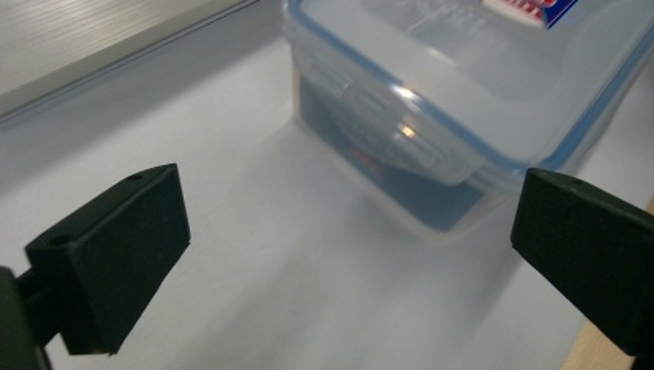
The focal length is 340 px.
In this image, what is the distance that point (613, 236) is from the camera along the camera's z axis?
0.066 metres

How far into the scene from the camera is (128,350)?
0.125 m

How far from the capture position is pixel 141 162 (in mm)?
167

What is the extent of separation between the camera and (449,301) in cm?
14.7

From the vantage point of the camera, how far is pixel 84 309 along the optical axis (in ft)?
0.194

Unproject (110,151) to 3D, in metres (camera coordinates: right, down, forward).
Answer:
(-0.109, -0.017, 0.168)

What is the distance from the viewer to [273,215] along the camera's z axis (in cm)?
16.0

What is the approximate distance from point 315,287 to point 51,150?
0.481 feet

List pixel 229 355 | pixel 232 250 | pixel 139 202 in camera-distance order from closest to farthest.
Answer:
pixel 139 202 → pixel 229 355 → pixel 232 250

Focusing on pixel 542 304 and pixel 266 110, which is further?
pixel 266 110

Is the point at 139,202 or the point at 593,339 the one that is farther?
the point at 593,339

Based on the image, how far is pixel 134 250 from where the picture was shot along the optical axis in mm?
71

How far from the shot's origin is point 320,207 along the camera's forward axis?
0.540 ft

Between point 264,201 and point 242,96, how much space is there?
0.071 m

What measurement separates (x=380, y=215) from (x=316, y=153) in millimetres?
47

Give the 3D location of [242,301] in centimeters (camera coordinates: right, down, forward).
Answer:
(-3.5, 4.8, 13.8)

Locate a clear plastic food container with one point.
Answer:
(432, 100)

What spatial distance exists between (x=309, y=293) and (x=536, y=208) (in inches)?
3.67
